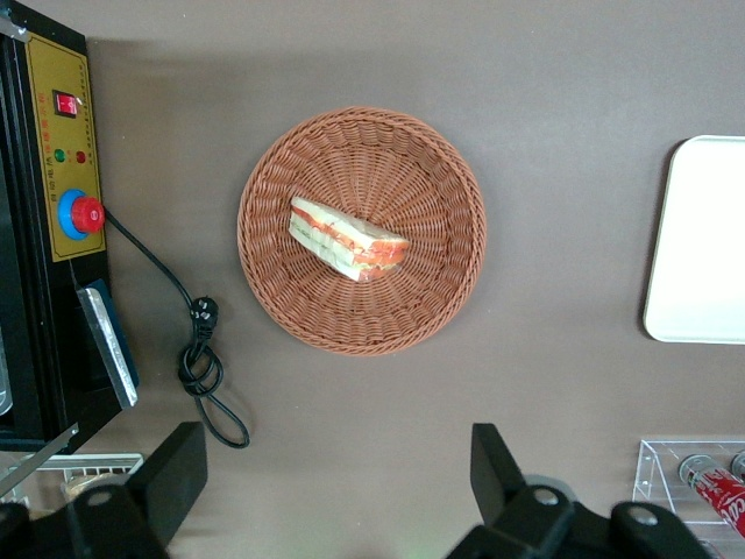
What move in the plane normal to the approach direction makes the tool tip face the round reddish-brown wicker basket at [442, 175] head-on?
[A] 3.7 inches to the right, 4.7 inches down
[B] 3.7 inches to the left, 4.7 inches up
[C] 3.7 inches to the left, 4.7 inches down
[D] 3.7 inches to the right, 4.7 inches up
D
Report fingertip-to-triangular sandwich wedge range.
[A] 26.9 inches
[B] 12.8 inches
B
Please estimate how far the round reddish-brown wicker basket lies ahead of the gripper tips along its pointing axis.
[A] 15.6 inches
[B] 10.9 inches
A
